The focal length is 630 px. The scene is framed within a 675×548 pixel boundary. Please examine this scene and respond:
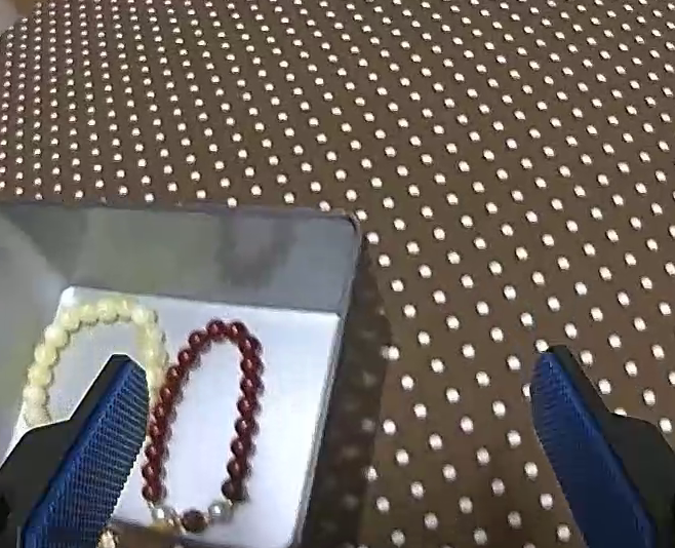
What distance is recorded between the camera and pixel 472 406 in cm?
20.9

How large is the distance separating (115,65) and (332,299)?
0.722 feet

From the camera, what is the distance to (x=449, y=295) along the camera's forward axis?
0.759ft

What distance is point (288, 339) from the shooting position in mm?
232

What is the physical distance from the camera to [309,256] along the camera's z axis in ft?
0.641

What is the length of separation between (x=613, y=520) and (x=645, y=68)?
0.255 metres

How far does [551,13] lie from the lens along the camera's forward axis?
298mm

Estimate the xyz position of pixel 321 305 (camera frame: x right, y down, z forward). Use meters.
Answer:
(-0.006, 0.011, 0.228)

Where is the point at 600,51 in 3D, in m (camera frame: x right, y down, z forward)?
(0.130, -0.106, 0.278)

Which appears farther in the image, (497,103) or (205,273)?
(497,103)

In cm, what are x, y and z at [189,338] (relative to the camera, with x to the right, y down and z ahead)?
(-5.5, 2.5, 23.3)

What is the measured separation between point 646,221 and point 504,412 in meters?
0.096

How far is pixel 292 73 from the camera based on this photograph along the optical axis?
30.8 centimetres

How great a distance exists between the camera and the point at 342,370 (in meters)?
0.158

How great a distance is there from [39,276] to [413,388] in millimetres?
155

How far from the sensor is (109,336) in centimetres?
24.5

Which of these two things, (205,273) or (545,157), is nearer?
(205,273)

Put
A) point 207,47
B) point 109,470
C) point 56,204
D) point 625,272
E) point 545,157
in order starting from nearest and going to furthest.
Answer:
point 109,470 < point 56,204 < point 625,272 < point 545,157 < point 207,47

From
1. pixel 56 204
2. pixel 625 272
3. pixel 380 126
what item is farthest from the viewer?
pixel 380 126

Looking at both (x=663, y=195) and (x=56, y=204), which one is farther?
(x=663, y=195)

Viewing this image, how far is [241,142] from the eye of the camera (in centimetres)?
29.0

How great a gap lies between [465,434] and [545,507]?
37mm

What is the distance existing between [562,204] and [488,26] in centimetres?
11.6
